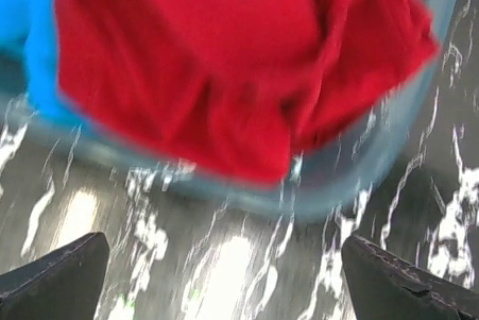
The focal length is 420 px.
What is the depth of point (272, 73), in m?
0.223
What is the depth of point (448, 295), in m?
0.093
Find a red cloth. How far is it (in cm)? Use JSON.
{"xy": [226, 52], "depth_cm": 21.9}
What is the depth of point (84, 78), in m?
0.237
